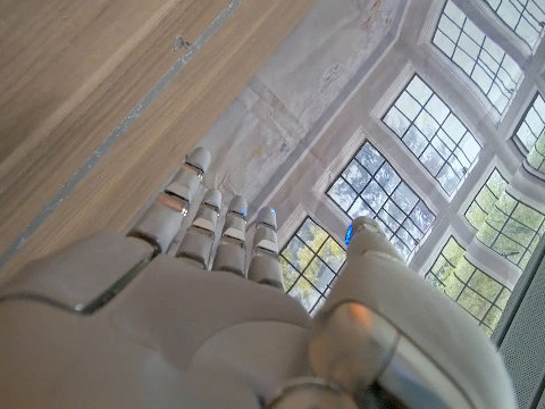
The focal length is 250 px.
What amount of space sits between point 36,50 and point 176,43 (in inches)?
5.80

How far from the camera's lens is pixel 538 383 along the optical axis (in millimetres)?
1062

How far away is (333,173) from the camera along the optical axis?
620 millimetres

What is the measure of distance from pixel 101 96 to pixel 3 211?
0.130m

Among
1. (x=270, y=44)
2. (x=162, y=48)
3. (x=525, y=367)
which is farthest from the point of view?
(x=525, y=367)

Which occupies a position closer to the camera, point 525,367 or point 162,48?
point 162,48

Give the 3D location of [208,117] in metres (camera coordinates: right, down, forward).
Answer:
(-0.133, -0.164, 0.515)

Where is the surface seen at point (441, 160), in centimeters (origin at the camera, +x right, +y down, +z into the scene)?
(43.4, -10.4, 69.5)

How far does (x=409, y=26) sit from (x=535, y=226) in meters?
0.612

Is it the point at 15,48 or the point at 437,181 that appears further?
the point at 437,181

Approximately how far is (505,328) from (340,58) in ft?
4.541

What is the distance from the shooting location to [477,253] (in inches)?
29.06

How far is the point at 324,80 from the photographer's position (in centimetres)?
64.0

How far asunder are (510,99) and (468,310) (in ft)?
1.828

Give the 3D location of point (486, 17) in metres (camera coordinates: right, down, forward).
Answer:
(0.589, -0.477, 0.764)

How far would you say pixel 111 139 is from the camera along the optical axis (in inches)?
11.04

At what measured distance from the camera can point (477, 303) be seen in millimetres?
706

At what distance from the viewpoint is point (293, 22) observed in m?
0.596

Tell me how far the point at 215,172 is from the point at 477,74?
75.6 cm

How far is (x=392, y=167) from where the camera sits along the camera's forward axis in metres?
0.656

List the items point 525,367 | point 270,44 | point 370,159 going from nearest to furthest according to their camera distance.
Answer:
point 270,44
point 370,159
point 525,367

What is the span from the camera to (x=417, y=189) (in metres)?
0.671

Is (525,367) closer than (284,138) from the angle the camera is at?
No
